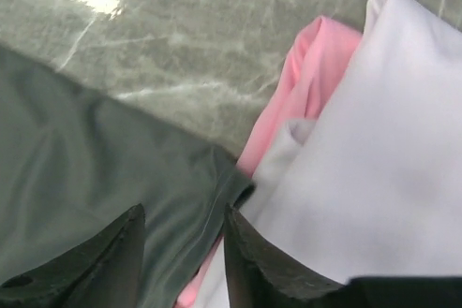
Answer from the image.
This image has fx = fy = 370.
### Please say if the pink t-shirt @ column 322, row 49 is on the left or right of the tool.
Right

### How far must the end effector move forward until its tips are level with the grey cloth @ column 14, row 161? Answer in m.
0.066 m

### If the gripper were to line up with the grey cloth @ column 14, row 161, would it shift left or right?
Left

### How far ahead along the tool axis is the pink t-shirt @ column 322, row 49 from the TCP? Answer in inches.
3.3 in

